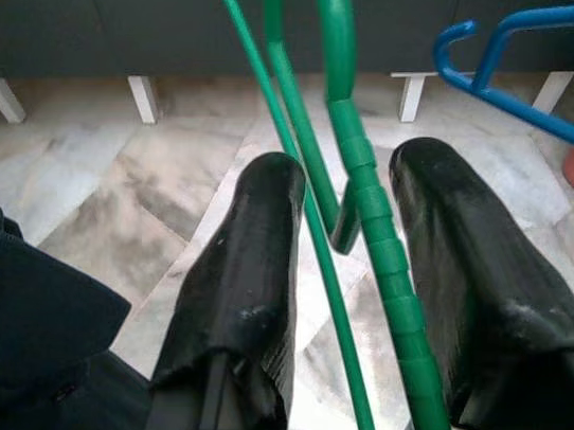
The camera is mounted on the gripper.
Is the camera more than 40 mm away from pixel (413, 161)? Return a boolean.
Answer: True
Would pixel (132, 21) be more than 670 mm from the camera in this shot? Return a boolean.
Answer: True
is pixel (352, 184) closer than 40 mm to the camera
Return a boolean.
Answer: False
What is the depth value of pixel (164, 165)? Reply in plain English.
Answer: 1119 mm, roughly.
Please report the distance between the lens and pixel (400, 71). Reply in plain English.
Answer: 963 mm or so.
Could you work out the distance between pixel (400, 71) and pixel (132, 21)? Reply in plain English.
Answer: Somewhere around 595 mm.
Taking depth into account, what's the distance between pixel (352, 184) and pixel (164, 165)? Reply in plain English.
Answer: About 1094 mm, straight-line.
